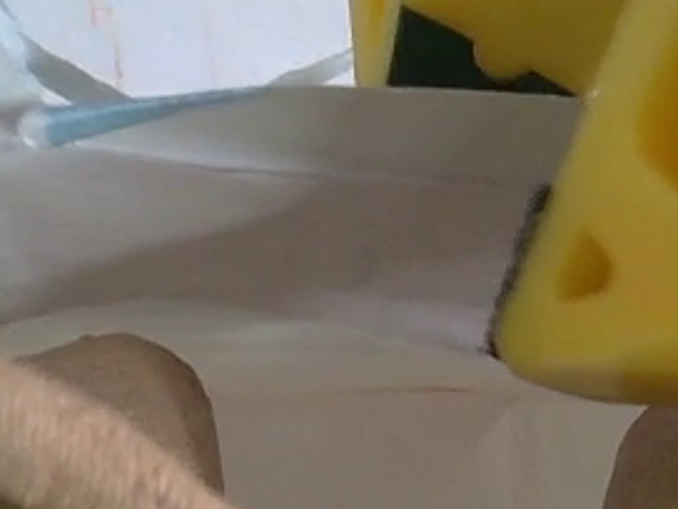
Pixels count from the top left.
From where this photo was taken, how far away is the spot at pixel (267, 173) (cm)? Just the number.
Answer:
8.9
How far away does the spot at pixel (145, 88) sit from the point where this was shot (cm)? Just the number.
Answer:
39.9
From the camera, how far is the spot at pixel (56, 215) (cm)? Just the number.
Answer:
8.8
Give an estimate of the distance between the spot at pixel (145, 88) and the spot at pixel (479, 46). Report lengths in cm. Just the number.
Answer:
32.0
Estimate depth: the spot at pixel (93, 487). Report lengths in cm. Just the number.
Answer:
6.7
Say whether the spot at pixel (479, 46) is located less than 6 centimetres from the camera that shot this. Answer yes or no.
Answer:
No.
